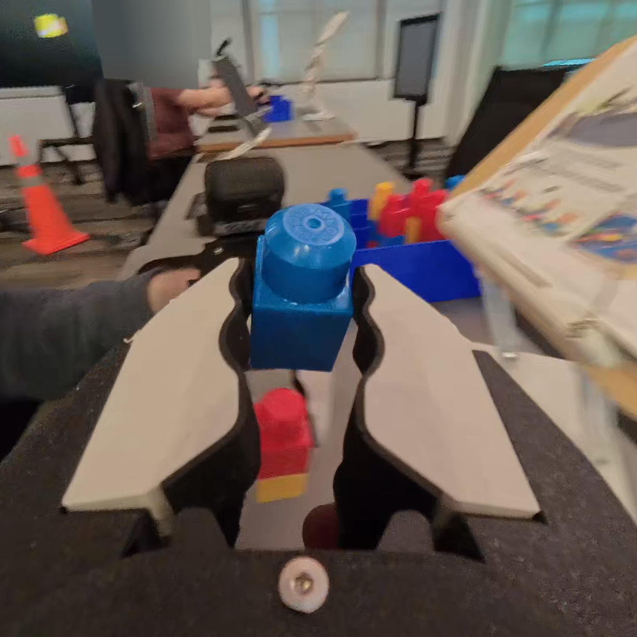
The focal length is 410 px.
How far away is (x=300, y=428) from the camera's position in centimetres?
22.7

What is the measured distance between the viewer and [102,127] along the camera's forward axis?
2.047 meters

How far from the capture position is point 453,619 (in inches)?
1.91

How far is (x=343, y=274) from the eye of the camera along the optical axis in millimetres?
120

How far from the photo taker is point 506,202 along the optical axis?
0.364m

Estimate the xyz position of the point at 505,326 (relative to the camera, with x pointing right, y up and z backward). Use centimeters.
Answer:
(19.7, -0.7, -44.4)

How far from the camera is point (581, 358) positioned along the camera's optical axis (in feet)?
0.798

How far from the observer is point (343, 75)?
4.712 m

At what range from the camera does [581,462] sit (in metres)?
0.071

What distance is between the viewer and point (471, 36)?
4533 mm

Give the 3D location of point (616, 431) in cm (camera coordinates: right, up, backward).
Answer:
(28.1, -10.6, -40.5)

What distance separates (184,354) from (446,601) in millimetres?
63

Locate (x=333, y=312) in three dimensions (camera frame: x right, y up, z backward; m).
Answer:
(0.004, 0.002, -0.123)

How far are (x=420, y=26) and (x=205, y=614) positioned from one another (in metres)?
2.111
